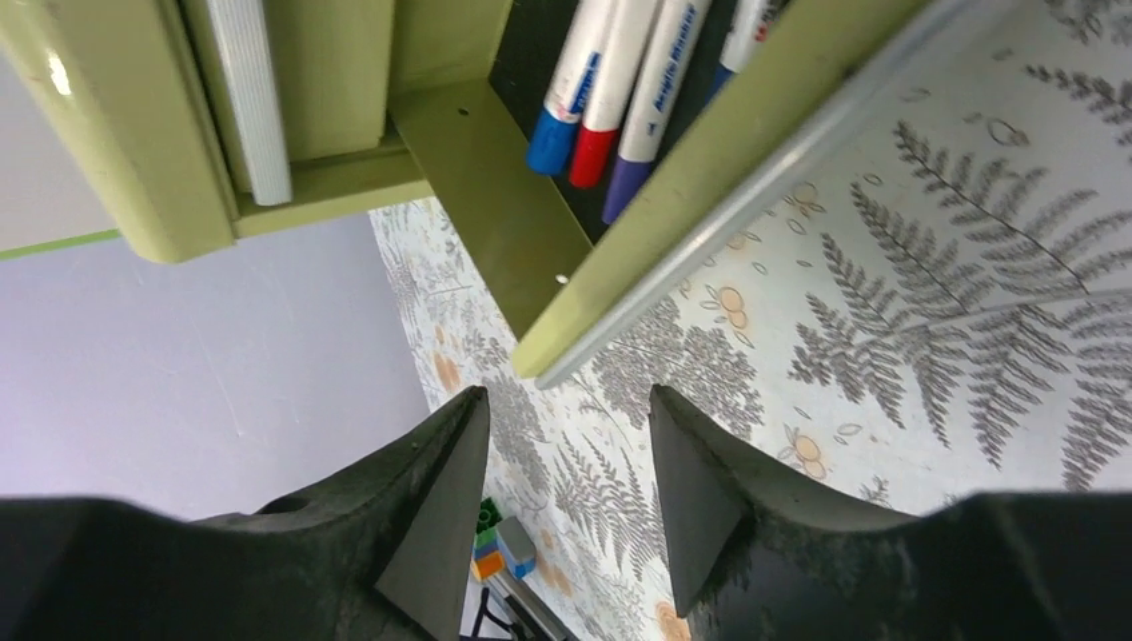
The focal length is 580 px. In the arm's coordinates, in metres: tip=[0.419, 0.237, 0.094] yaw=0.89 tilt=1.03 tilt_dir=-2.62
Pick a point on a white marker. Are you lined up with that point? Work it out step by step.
White marker: pixel (602, 132)
Going straight down, the gripper lands at: (797, 303)
Error right in the image ≈ -0.071 m
Error up in the image ≈ 0.044 m
Image right, in the arm's axes = (cos(yaw), sin(yaw)) = (cos(0.89), sin(0.89)) = (0.629, 0.777)
Image up, in the arm's axes = (-sin(yaw), cos(yaw)) = (-0.777, 0.629)
Move = error right × image right + error up × image up = -0.071 × (0.629, 0.777) + 0.044 × (-0.777, 0.629) = (-0.079, -0.027) m
New position = tip + move = (0.419, 0.237) + (-0.079, -0.027) = (0.340, 0.210) m
Length of the move = √((-0.079)² + (-0.027)²) = 0.083 m
Lined up (within 0.02 m)? 0.083 ≥ 0.02, so no
